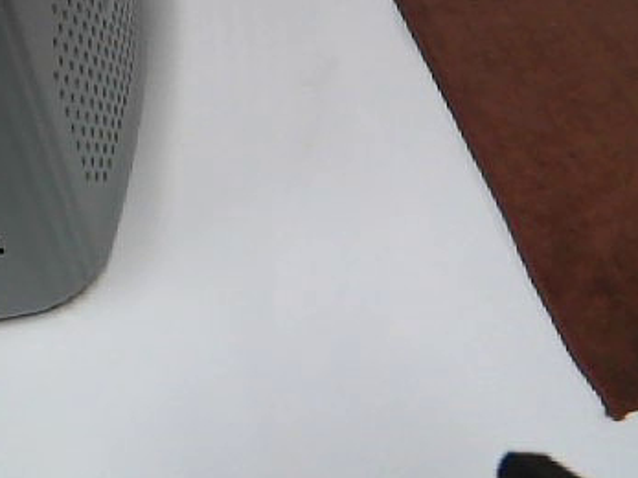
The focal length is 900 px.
depth of the spot at pixel (188, 192)
In centimetres, please. No need to be exact.
Around 51 centimetres.
How far is the spot at pixel (10, 157) from the spot at pixel (262, 291) (centimetres)? No need to be exact.
Around 15 centimetres.
Say the depth of the spot at pixel (100, 403). In centimetres, please. No need to be exact.
Around 42 centimetres.
